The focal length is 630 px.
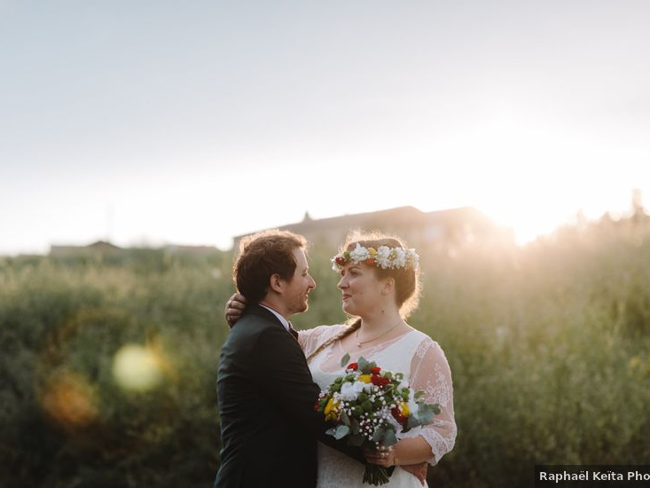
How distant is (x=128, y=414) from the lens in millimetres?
7930

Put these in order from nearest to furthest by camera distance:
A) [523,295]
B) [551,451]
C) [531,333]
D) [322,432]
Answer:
[322,432]
[551,451]
[531,333]
[523,295]

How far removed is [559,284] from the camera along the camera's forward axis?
10.7 meters

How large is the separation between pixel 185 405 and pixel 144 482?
1.04 metres

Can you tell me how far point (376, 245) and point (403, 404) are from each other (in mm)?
988

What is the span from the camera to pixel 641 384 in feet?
23.9

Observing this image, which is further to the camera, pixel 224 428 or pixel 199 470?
pixel 199 470

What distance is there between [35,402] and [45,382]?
11.4 inches

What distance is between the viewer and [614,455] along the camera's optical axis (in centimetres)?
642

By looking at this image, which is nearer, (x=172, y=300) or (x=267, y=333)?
(x=267, y=333)

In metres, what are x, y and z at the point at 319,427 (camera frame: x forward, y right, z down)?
(2.87, -0.02, 0.84)

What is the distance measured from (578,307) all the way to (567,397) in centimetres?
254

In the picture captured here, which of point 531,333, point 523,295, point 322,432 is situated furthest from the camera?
point 523,295

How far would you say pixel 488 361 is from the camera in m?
7.26

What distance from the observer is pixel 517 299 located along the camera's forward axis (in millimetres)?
9464

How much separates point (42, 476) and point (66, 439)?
0.70 meters

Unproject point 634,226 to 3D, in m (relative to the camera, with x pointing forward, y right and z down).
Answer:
(13.56, 6.64, -0.37)

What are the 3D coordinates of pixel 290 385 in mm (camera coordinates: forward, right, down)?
(2909, -161, 658)

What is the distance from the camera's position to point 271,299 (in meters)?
3.24

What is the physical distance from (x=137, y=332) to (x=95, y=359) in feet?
2.83

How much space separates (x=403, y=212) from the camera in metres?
34.2

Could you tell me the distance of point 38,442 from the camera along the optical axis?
8535 millimetres

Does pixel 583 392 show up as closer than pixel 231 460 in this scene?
No
